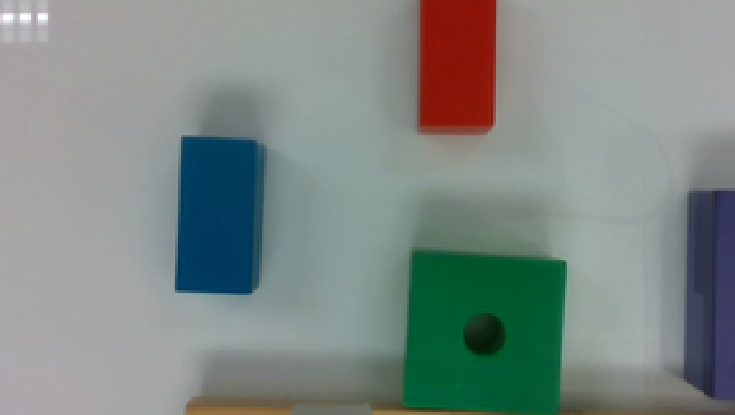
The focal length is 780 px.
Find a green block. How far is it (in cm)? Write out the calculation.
Location: (484, 337)
Edges: (480, 411), (489, 256)
Span in pixels = sqrt((489 - 480)^2 + (411 - 256)^2) = 155 px
Actual span: about 5.7 cm
Depth = focal length * actual span / span in pixels = 780 * 5.7 / 155 = 28.7 cm
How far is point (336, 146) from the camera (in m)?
0.316
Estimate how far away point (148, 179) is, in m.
0.315
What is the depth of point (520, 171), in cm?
31.7
